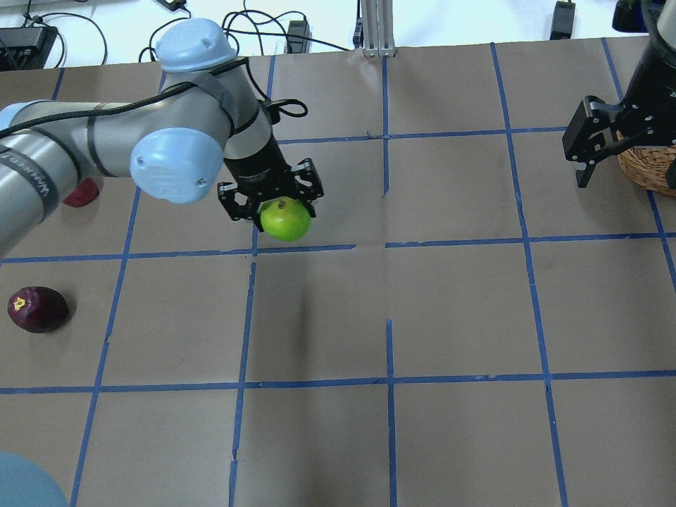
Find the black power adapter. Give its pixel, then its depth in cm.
(301, 28), 120.5 cm
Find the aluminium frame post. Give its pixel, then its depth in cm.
(377, 15), 97.1 cm
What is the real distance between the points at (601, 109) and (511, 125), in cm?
55.7
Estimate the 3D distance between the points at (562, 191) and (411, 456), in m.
0.54
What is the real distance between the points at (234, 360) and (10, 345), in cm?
39.6
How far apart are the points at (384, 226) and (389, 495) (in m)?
0.44
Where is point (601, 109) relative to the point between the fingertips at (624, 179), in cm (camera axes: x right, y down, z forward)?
-6.2, -5.1, -8.3
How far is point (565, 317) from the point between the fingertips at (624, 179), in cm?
34.6
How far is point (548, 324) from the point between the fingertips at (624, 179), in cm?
34.7
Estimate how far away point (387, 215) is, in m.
0.91
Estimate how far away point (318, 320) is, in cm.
83.4
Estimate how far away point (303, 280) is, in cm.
86.6
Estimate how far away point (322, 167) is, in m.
0.96
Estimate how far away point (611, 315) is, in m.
0.81
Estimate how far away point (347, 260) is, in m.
0.87
